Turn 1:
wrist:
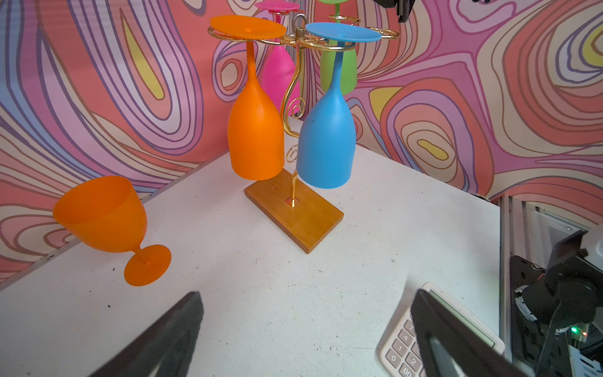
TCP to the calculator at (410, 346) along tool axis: 117 millimetres.
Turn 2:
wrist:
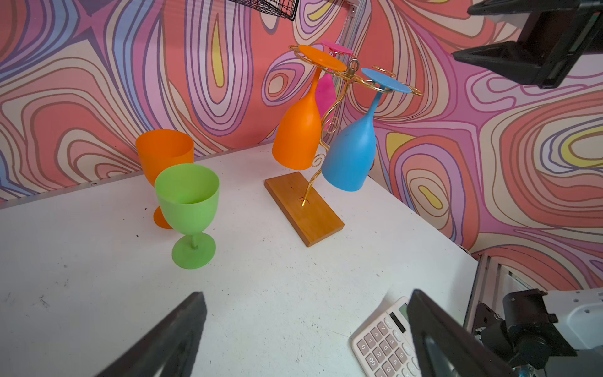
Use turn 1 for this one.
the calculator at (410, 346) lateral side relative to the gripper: Right.
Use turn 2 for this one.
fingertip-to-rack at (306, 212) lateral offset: Right by 14 millimetres.
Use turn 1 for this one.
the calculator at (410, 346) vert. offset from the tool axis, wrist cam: Down by 253 millimetres.
